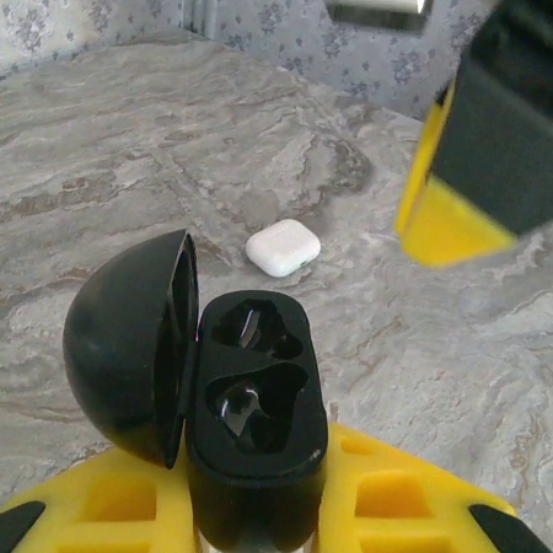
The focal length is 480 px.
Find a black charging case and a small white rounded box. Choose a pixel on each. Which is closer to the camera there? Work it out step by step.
Black charging case: at (232, 377), depth ~ 7.5 cm
Small white rounded box: at (284, 247), depth ~ 38.4 cm
Compare the depths: 7.5 < 38.4
Closer: black charging case
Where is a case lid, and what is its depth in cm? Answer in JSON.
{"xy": [128, 343], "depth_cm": 6.1}
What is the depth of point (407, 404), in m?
0.32
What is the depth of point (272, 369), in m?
0.08
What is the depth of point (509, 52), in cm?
14.7
